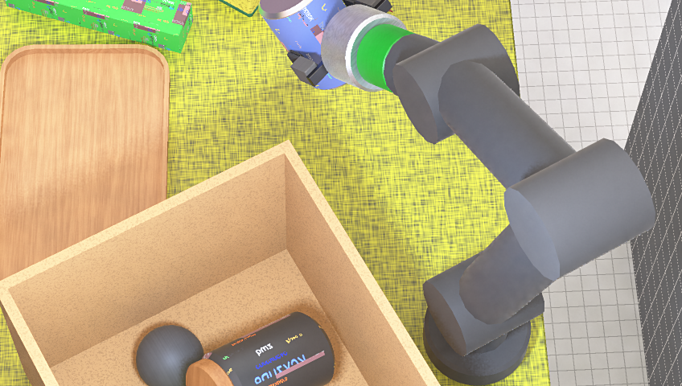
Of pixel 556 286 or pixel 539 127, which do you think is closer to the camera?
pixel 539 127

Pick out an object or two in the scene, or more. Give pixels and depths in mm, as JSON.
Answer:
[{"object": "tray", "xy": [78, 144], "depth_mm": 2060}]

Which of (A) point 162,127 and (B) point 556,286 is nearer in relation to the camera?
(A) point 162,127

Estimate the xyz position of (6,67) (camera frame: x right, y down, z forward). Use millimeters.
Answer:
(-354, -133, 2087)

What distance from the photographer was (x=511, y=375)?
1.960m

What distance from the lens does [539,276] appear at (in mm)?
1633

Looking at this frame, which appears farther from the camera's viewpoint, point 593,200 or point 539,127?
point 539,127

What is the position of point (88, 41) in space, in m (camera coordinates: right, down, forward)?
(-0.271, -0.162, 2.117)

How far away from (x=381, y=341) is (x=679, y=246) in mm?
918

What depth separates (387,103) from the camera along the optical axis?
2.091m

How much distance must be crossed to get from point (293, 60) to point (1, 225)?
1.141 feet

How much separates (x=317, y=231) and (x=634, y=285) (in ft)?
3.964

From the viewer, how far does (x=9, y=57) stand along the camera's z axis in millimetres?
2092

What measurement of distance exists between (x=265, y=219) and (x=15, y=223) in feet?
0.909

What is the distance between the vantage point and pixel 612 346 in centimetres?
291.0

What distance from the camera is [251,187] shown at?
1.844m

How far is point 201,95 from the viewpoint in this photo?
2091 millimetres

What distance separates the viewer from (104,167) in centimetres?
204.9
